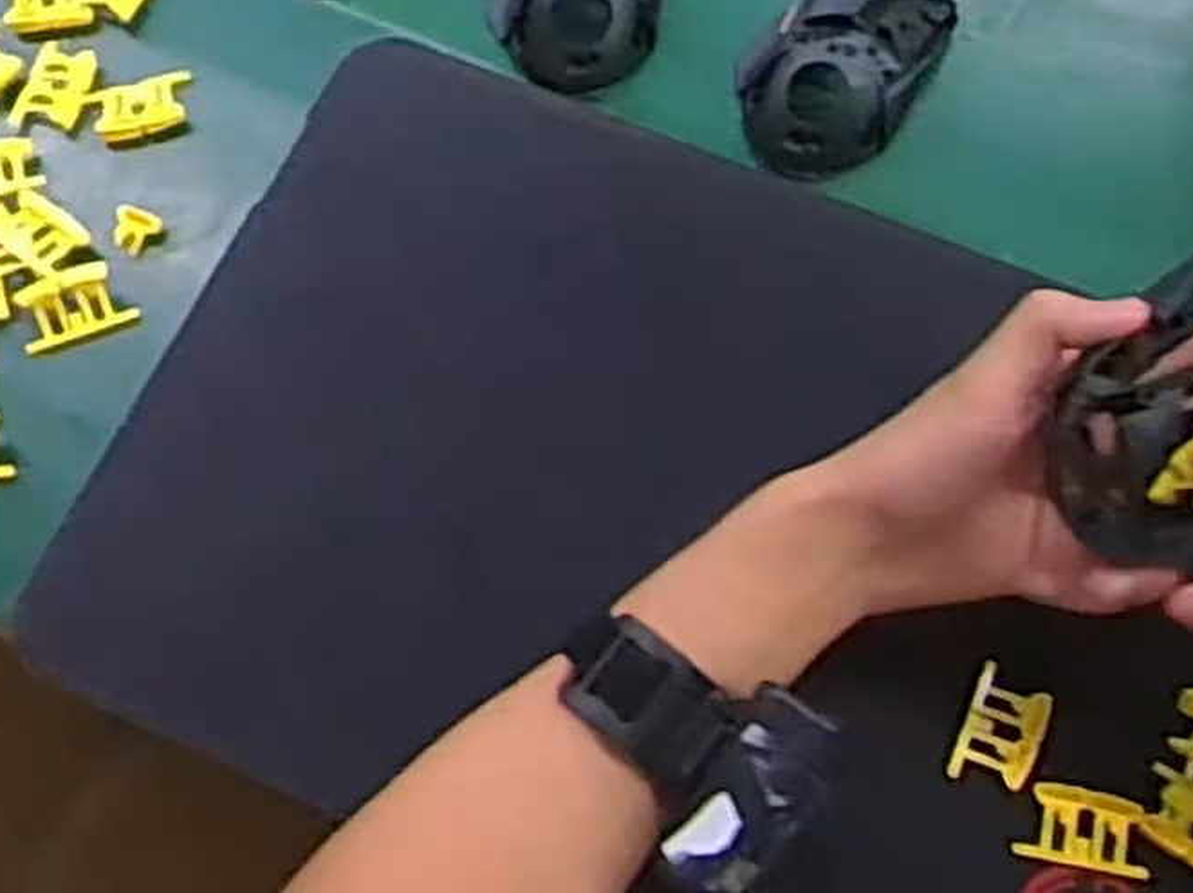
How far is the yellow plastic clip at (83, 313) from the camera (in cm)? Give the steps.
Edge pixels: (24, 349), (139, 310)
Real size: about 4.9 cm
Apparent size = sqrt((139 - 24)^2 + (349 - 310)^2) = 121 px
Focal length: about 1400 px
Depth = focal length * real size / apparent size = 1400 * 4.9 / 121 = 56.7 cm
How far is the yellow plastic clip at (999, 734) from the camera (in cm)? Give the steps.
Edge pixels: (993, 660), (950, 779)
Real size: about 4.4 cm
Apparent size = sqrt((993 - 950)^2 + (779 - 660)^2) = 127 px
Depth = focal length * real size / apparent size = 1400 * 4.4 / 127 = 48.5 cm
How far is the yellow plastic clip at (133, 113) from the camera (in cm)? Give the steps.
Edge pixels: (86, 104), (192, 79)
Real size: about 4.6 cm
Apparent size = sqrt((192 - 86)^2 + (104 - 79)^2) = 109 px
Depth = focal length * real size / apparent size = 1400 * 4.6 / 109 = 59.1 cm
